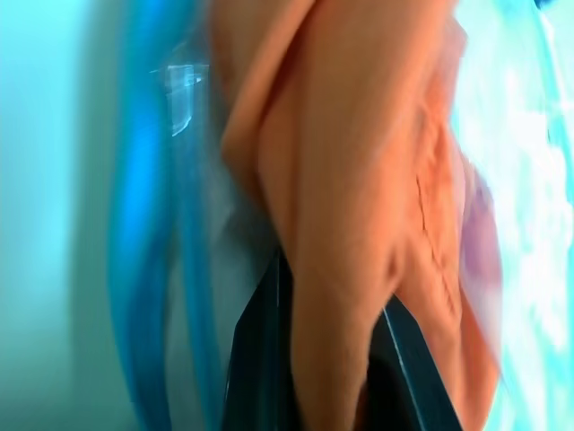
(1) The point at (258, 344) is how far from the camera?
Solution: 2.4 inches
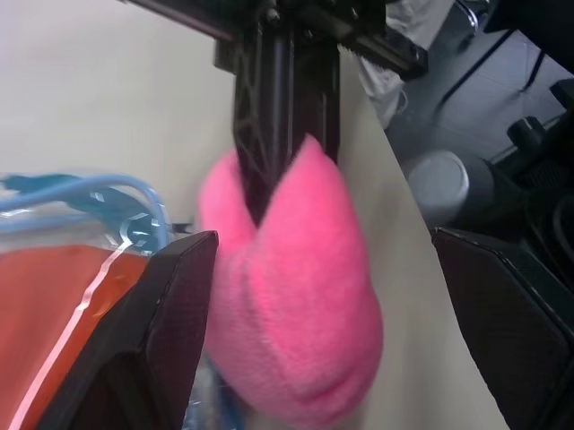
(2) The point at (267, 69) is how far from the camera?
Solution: 4.5 inches
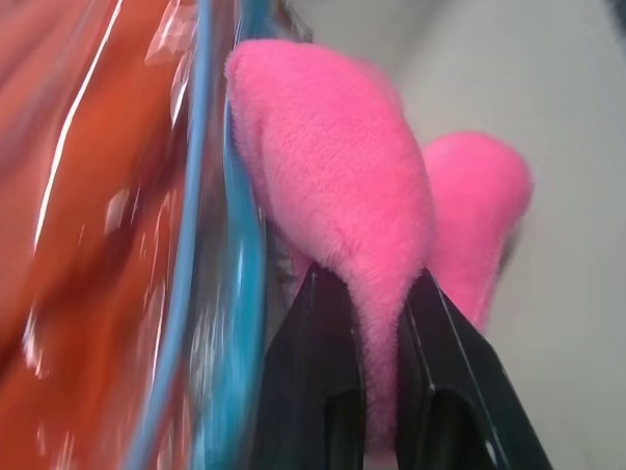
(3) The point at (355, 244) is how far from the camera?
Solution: 2.7 inches
